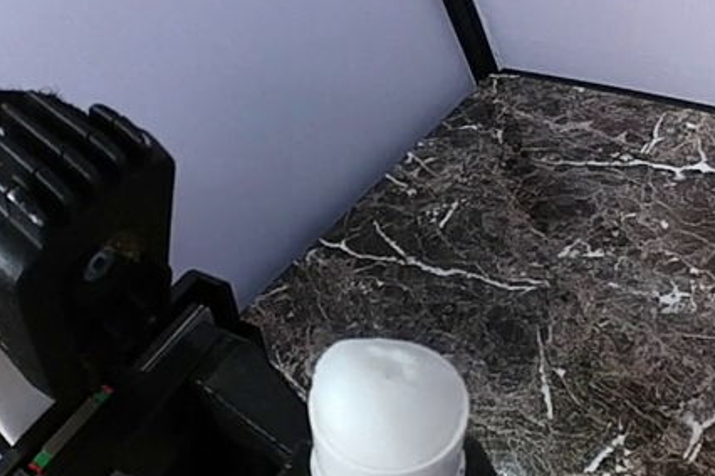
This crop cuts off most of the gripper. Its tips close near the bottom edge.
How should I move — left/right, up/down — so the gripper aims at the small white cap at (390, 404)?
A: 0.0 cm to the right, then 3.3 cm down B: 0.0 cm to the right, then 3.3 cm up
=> B
